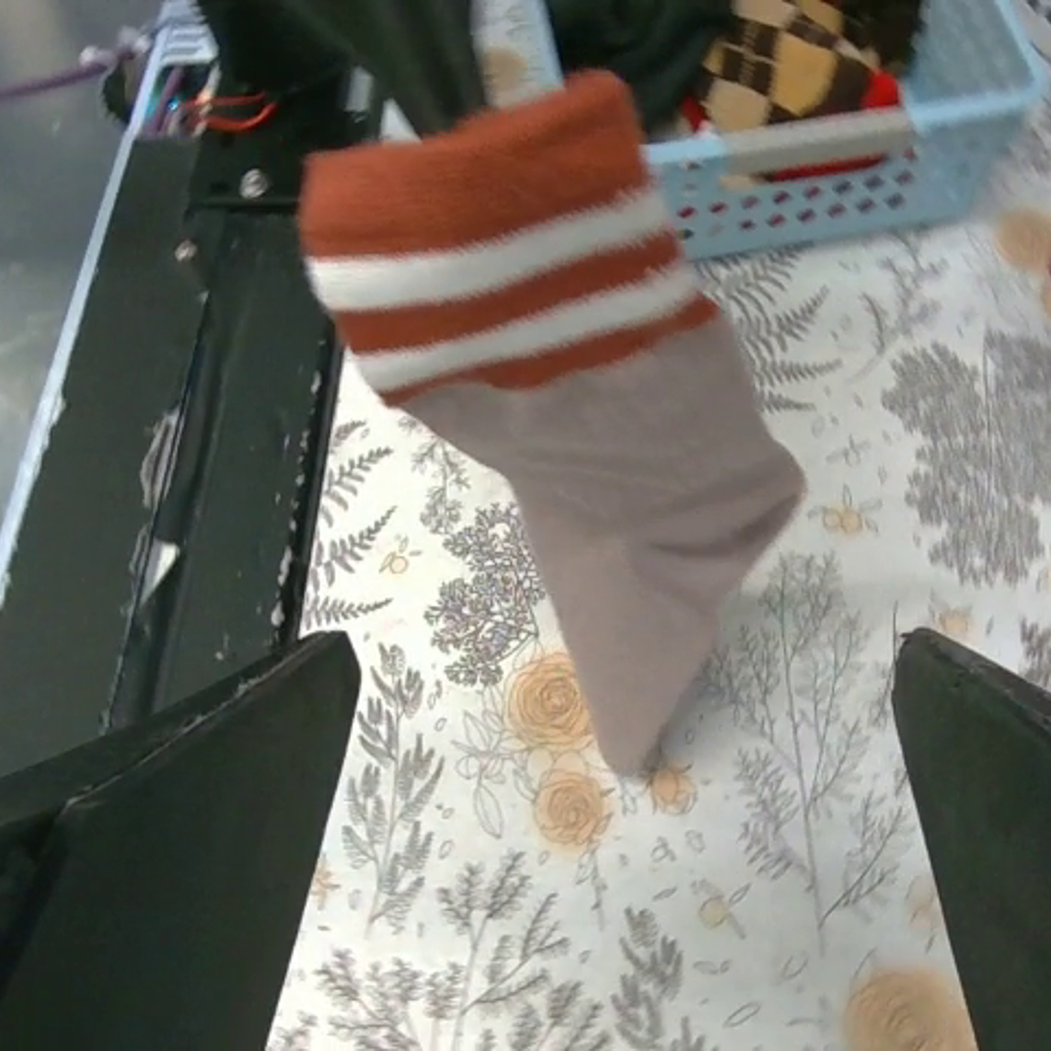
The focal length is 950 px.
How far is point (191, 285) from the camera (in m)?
0.461
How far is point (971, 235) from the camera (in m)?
0.473
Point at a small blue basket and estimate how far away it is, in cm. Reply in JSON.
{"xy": [1006, 77], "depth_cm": 42.2}
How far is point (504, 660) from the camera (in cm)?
38.6
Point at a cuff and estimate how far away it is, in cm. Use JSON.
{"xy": [495, 261], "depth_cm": 15.0}
